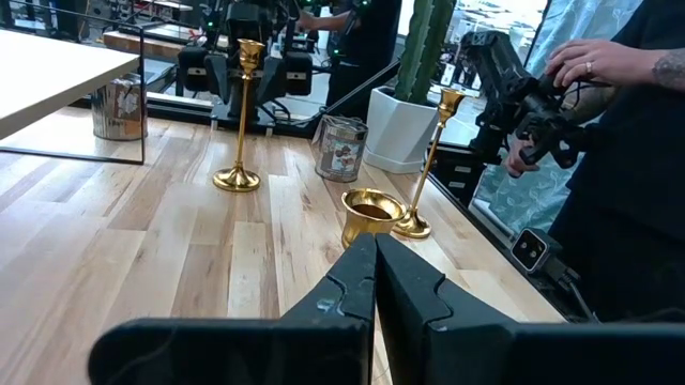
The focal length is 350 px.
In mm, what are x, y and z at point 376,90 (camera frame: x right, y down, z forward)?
(61, -206, 674)

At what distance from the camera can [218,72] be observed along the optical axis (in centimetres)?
47.1

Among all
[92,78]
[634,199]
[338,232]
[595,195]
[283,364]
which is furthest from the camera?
[595,195]

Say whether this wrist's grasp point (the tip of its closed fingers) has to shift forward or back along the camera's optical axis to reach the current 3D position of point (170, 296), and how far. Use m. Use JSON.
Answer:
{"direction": "forward", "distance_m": 0.189}

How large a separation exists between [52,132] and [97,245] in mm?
321

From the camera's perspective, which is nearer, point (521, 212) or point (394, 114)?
point (394, 114)

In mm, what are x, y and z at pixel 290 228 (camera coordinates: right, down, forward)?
(-68, 40, 436)

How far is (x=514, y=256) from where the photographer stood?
47.1 centimetres

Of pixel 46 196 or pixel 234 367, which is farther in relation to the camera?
pixel 46 196

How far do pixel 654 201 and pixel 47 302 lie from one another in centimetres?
69.9

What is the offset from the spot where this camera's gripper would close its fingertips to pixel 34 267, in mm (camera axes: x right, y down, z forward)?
(-276, 42, 184)

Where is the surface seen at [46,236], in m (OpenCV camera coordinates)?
(-0.286, 0.039, 0.328)

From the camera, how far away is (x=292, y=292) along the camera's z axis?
33.6 centimetres

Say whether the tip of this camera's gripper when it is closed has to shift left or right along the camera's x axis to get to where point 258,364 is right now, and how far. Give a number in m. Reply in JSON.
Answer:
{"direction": "left", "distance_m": 0.019}

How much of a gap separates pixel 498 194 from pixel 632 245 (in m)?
1.705

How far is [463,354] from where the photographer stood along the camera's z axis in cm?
4.5

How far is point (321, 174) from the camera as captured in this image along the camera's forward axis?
603mm

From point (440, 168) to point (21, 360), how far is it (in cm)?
78.9

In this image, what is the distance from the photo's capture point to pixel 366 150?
70.8 centimetres

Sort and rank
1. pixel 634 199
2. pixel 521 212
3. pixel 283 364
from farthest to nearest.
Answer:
pixel 521 212
pixel 634 199
pixel 283 364

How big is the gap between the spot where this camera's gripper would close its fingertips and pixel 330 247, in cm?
31.2

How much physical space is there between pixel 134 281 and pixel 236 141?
39.7cm

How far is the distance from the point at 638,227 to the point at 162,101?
875 mm

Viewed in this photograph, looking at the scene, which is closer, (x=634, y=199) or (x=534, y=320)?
(x=534, y=320)

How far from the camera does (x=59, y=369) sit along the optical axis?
8.89 inches

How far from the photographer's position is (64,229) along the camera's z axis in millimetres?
344

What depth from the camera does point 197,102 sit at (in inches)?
30.11
